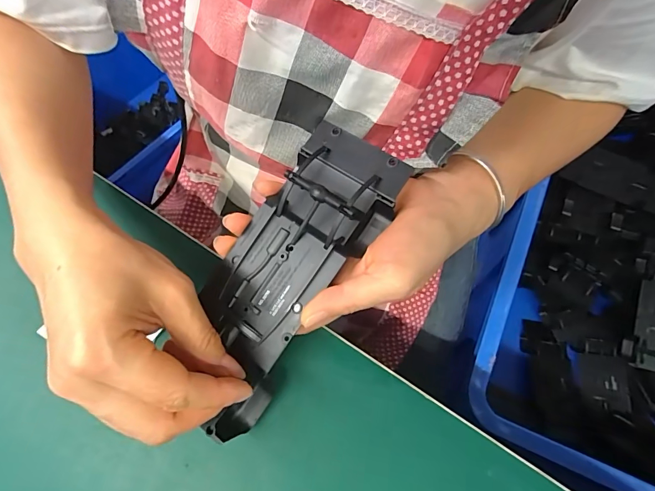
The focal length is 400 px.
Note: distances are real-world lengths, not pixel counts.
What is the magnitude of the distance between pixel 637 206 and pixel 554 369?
29.3cm

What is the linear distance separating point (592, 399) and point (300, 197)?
2.144 ft

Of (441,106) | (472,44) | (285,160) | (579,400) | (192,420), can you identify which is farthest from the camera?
(579,400)

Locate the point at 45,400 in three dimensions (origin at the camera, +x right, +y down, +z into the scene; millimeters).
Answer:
(-185, 102, 261)

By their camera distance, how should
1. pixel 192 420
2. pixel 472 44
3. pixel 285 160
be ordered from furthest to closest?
1. pixel 285 160
2. pixel 472 44
3. pixel 192 420

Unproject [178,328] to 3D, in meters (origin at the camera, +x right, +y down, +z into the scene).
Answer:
(-0.073, 0.041, 0.197)

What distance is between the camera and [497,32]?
8.35 inches

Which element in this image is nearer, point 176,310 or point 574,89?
point 176,310

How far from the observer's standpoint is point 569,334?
690 millimetres

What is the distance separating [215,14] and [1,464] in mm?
299

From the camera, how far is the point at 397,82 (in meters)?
0.227

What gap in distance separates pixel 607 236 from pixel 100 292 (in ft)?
2.259

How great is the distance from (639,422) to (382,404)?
607mm

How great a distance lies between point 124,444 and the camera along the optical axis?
24.9cm

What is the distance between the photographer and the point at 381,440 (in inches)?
9.76

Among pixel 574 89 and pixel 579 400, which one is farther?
pixel 579 400

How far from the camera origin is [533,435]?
15.48 inches

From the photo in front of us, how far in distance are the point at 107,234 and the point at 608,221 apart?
0.684m

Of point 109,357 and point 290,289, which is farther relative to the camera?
point 290,289

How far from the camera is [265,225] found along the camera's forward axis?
251mm

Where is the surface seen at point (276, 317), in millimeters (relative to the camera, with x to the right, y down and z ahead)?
(-30, 43, 234)

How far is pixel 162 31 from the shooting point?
0.776 ft

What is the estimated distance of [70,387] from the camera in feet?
0.546
